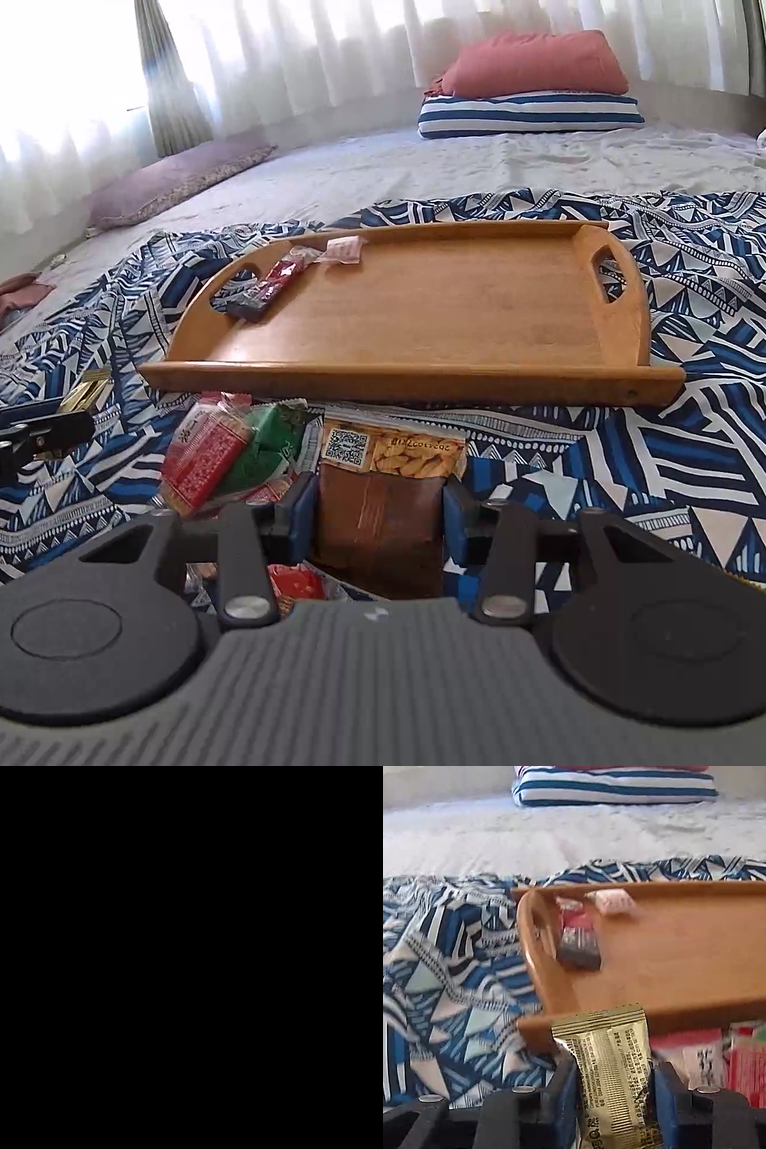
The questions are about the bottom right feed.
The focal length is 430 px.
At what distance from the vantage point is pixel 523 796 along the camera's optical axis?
120.6 centimetres

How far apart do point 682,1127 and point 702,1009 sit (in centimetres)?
18.3

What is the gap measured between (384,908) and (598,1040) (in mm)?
442

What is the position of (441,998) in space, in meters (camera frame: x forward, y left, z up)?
(0.312, 0.101, -0.031)

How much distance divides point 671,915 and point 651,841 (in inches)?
14.94

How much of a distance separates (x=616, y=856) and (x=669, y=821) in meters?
0.36

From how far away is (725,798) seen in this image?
1.39 m

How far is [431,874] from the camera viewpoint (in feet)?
2.08

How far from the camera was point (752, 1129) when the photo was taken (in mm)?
76

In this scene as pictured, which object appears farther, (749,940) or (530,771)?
(530,771)

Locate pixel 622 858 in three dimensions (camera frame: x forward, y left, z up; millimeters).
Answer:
(684, -77, 163)

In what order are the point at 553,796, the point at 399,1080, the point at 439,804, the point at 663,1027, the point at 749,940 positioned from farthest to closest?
the point at 439,804 → the point at 553,796 → the point at 749,940 → the point at 663,1027 → the point at 399,1080

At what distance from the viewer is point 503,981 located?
0.34 meters

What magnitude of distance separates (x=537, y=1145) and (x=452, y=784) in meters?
1.63

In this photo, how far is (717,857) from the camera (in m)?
0.59

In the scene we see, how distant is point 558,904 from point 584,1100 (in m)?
0.32

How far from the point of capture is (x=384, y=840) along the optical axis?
90.2 cm

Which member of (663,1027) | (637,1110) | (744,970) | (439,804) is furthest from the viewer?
(439,804)

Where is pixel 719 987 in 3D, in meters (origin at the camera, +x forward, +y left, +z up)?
(0.324, -0.115, -0.024)

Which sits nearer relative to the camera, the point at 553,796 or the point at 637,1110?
the point at 637,1110

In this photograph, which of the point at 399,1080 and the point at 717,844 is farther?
the point at 717,844

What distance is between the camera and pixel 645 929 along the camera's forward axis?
416mm

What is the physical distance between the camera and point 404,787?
4.798ft
